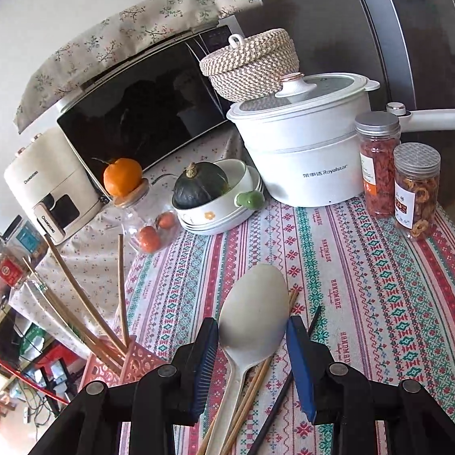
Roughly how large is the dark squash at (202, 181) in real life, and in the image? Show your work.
Physical size ~ 9.4 cm
Endpoints: (173, 192), (225, 173)
Size in pixels = sqrt((225 - 173)**2 + (192 - 173)**2) = 55 px
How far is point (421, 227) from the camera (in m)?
0.264
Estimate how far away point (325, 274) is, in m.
0.305
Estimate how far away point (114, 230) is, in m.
0.587
